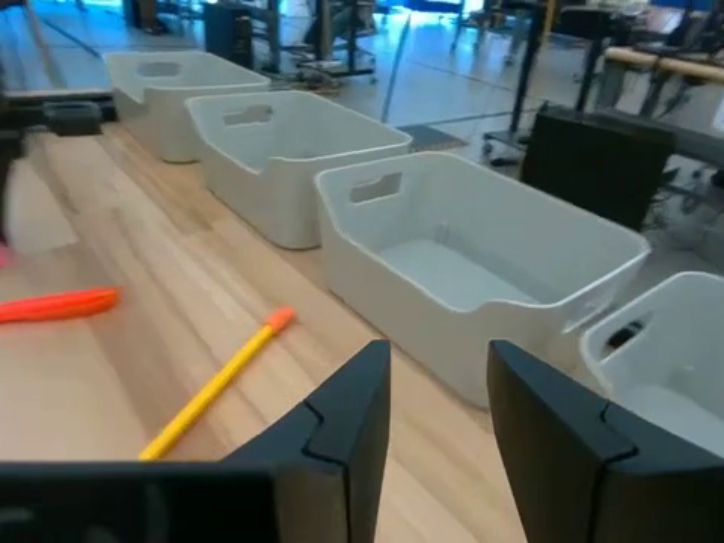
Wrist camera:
The point at (67, 331) sits 0.31 m from the camera.
Comparing the point at (299, 516) and the point at (391, 116), the more distant object is the point at (391, 116).
Straight-line distance, the point at (480, 55) to the point at (288, 29): 1.84 m.
Measured point to point, the point at (391, 116) and the point at (299, 516) are 3.78 m apart.
From the point at (329, 24) to the point at (659, 270) it is 3.57 m.
The estimated depth of the point at (480, 55) from the camera is 4.73 m.
